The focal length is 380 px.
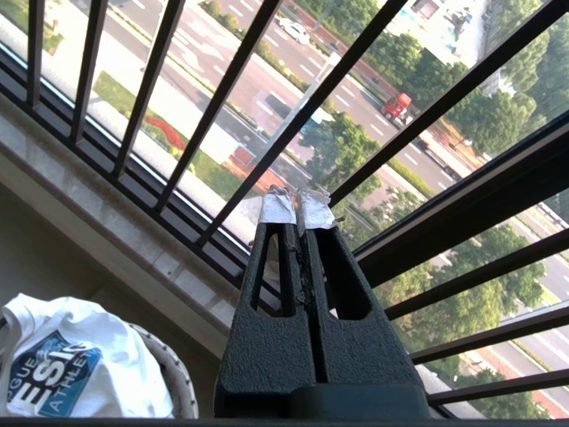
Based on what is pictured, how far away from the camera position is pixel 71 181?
2.426ft

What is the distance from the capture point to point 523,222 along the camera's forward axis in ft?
1.76

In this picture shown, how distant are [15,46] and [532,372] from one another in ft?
3.69

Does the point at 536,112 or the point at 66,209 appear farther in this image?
the point at 66,209

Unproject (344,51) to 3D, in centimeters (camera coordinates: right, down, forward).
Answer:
(7.3, -19.3, 46.6)

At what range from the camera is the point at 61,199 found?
28.93 inches

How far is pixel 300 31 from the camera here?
0.47 meters

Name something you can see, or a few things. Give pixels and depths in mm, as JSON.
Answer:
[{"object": "shirt", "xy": [70, 362], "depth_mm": 538}, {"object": "basket", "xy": [174, 380], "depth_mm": 648}]

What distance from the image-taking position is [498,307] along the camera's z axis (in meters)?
0.64

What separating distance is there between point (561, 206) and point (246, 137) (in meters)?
0.43

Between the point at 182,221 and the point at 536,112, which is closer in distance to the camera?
the point at 536,112

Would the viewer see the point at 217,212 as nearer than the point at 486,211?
No

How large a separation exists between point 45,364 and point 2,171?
0.44m

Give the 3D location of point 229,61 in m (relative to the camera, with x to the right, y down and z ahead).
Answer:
(-0.075, -0.209, 0.530)

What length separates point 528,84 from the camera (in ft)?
1.42

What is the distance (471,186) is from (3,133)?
826 mm

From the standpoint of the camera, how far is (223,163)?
0.65m

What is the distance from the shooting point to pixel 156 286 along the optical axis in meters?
0.79
